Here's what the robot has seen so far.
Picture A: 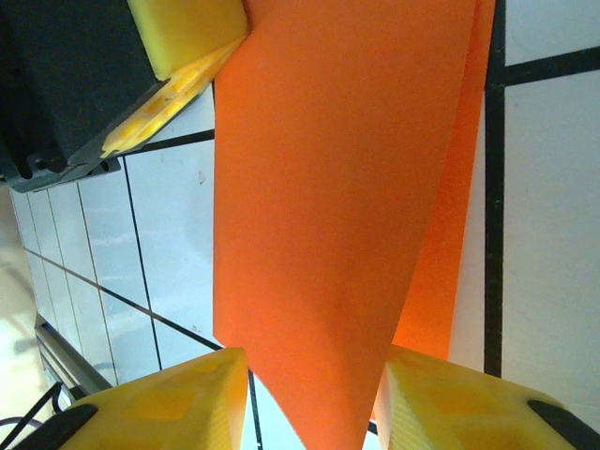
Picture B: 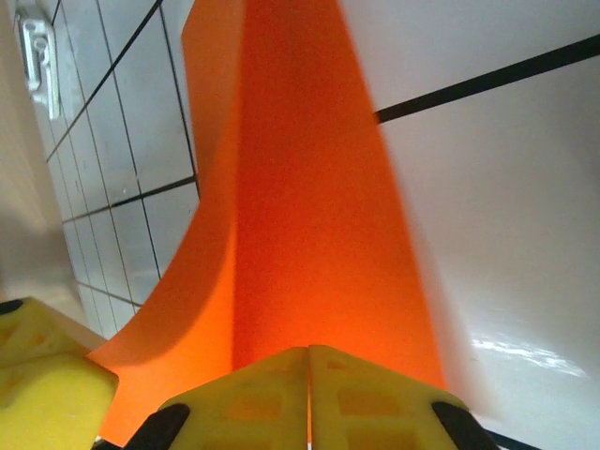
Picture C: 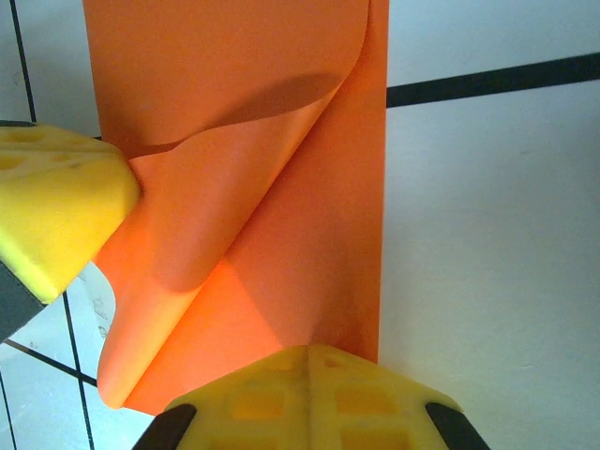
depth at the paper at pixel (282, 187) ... 0.088 m
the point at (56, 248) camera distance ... 0.091 m
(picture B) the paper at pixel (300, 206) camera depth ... 0.144 m
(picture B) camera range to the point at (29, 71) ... 0.409 m
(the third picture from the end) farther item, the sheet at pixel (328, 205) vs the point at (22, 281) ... The point at (22, 281)
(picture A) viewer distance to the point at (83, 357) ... 0.402 m
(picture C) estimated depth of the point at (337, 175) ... 0.081 m
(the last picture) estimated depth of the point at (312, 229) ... 0.086 m
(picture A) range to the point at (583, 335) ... 0.074 m
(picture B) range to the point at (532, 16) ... 0.081 m
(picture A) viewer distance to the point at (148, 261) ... 0.218 m
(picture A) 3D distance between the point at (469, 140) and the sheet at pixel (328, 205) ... 0.044 m
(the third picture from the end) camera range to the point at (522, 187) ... 0.077 m
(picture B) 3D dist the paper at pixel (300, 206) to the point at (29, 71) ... 0.435 m
